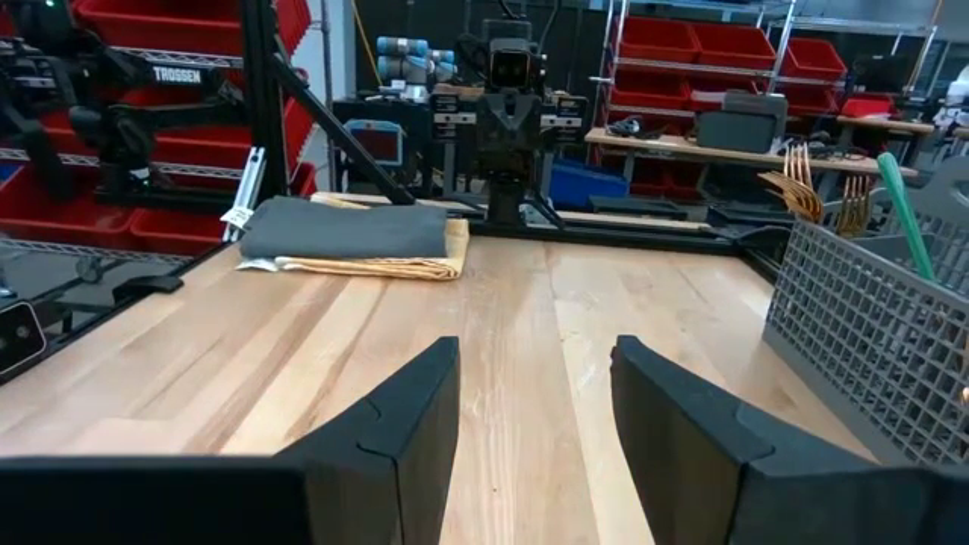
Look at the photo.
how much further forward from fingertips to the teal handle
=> Roughly 25.8 cm ahead of the tips.
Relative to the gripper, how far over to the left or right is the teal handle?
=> Estimate: 28.0 cm to the right.
